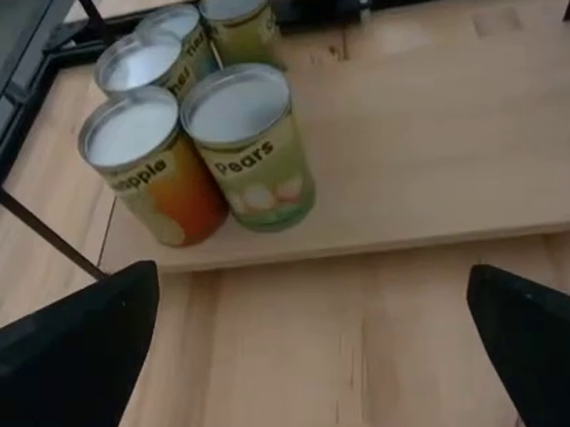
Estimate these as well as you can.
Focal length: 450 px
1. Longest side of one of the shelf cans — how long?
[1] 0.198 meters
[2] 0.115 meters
2
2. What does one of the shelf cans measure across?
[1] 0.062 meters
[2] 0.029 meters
1
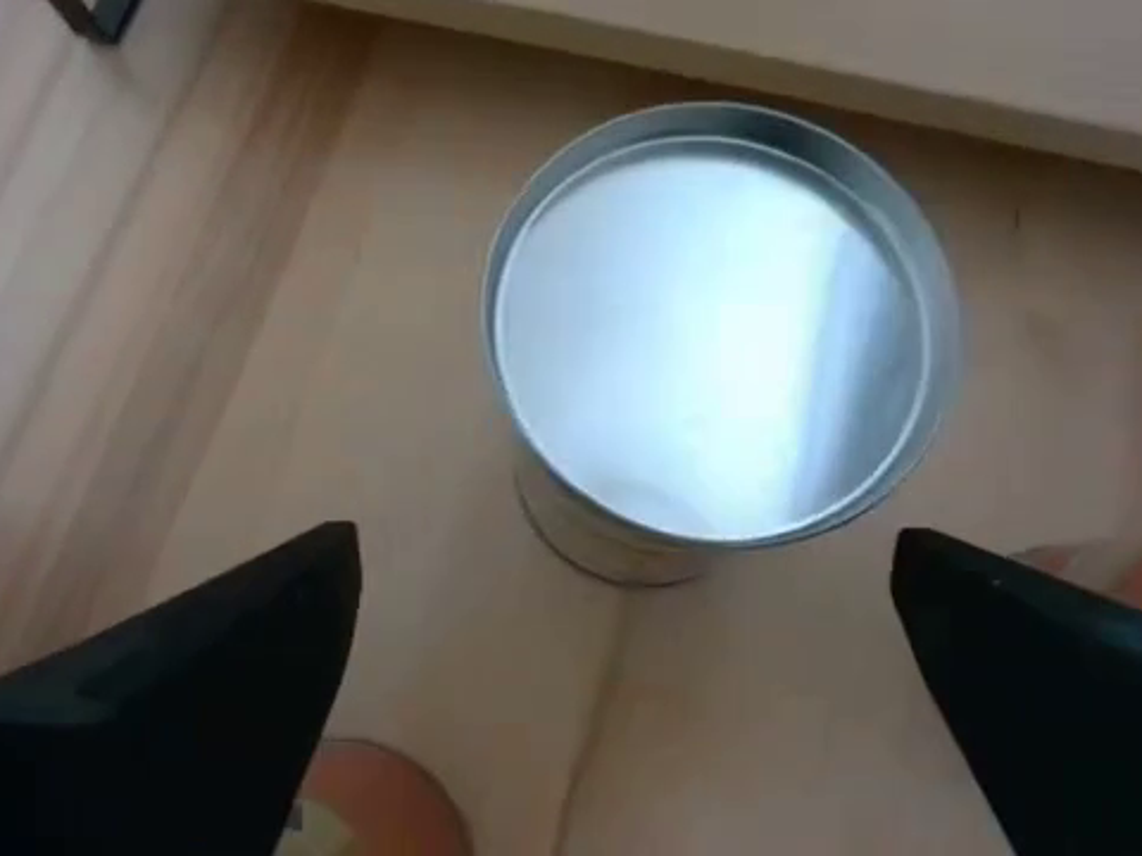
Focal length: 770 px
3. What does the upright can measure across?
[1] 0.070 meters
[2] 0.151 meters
1
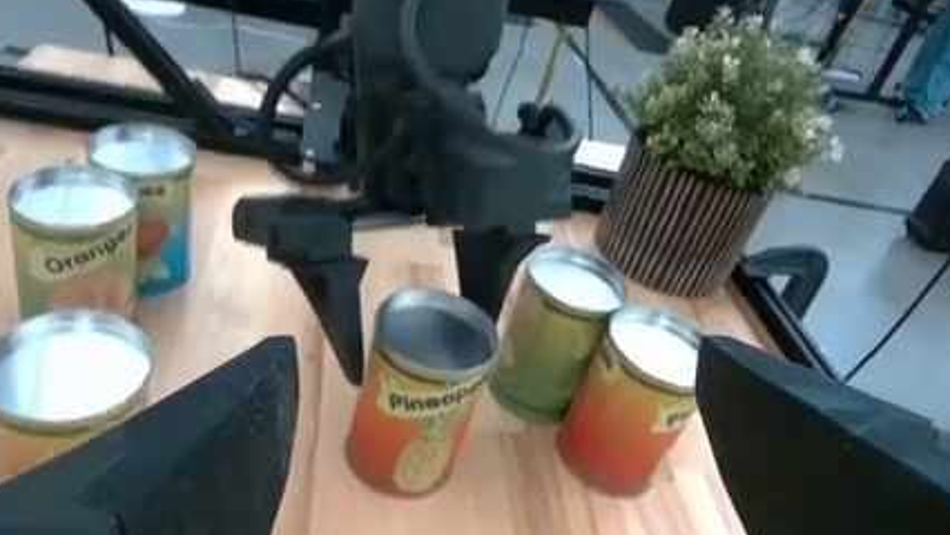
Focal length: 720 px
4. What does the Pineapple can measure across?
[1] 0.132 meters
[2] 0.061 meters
2
